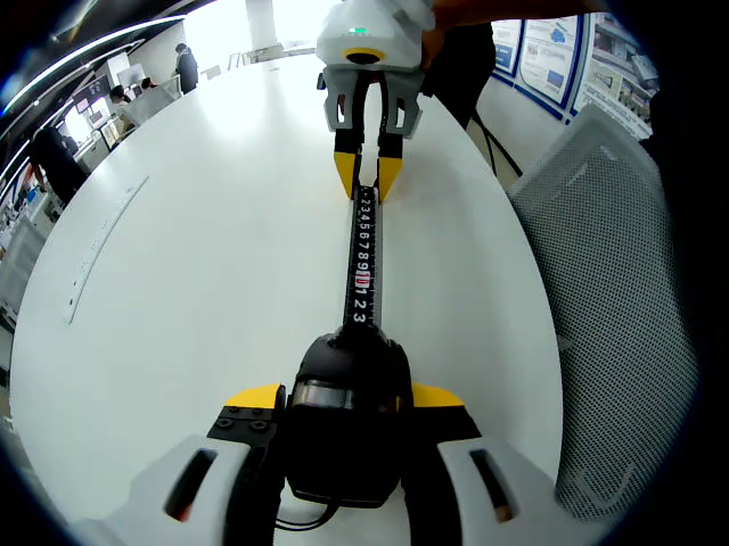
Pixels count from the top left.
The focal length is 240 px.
> In terms of distance from the camera, by what margin does the white table at x=204, y=226 exceed the black tape measure case at x=341, y=410?
[A] 5.8 in
[B] 10.9 in
[C] 3.1 in
[D] 20.4 in
[A] 5.8 in
> Give me the depth of the black blade at x=361, y=258.
[A] 4.4 in
[B] 7.2 in
[B] 7.2 in
> What's the z-distance of the point at x=509, y=418 from the camera?
[A] 5.0 in
[B] 8.7 in
[C] 15.2 in
[D] 2.8 in
[A] 5.0 in
> what is distance of the point at x=517, y=173 to the camera
[A] 39.7 in
[B] 57.4 in
[C] 83.1 in
[B] 57.4 in
> depth from camera for the point at x=231, y=414
[A] 1.6 in
[B] 2.9 in
[B] 2.9 in
> What's the depth of the point at x=474, y=446 in this frame?
[A] 1.1 in
[B] 3.7 in
[C] 2.0 in
[C] 2.0 in
